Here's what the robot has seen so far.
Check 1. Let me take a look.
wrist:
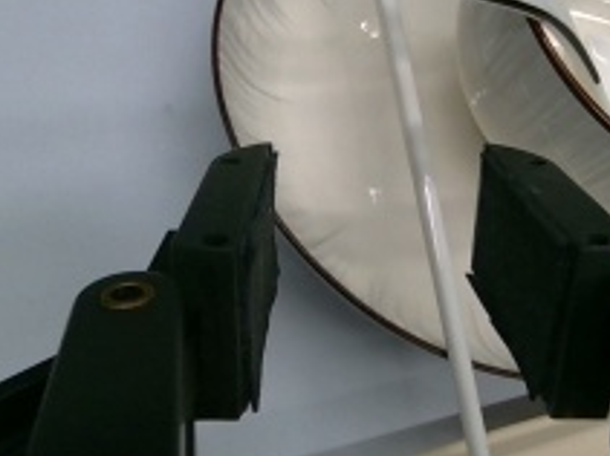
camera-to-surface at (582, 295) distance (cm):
8
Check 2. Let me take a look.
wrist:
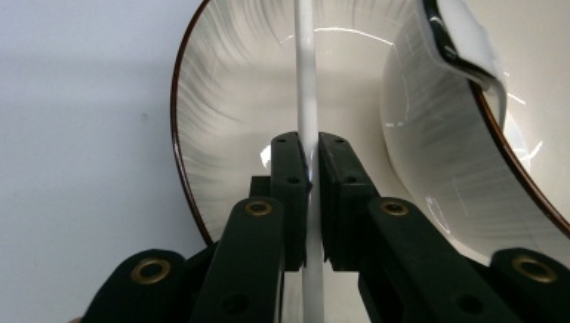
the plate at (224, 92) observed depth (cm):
12
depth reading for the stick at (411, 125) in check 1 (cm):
17
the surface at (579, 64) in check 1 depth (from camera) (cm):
16
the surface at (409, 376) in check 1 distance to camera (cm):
18
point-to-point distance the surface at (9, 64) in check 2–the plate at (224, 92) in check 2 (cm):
8
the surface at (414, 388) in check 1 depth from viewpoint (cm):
18
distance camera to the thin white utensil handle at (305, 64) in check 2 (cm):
11
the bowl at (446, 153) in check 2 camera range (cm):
9
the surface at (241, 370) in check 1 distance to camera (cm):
8
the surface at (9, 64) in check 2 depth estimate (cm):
11
